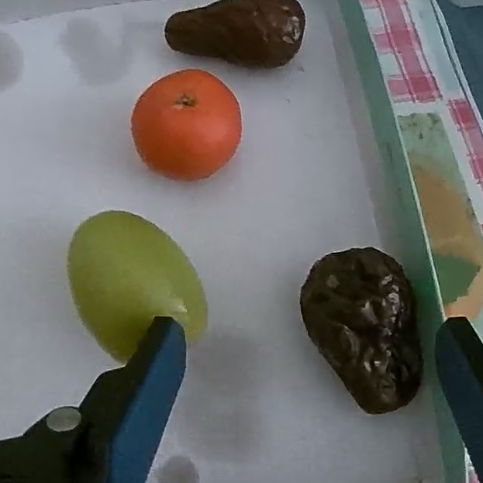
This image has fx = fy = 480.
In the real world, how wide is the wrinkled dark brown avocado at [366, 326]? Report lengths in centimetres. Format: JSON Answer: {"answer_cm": 3.4}
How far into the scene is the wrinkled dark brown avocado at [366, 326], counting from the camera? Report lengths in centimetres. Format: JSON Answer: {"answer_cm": 13.7}
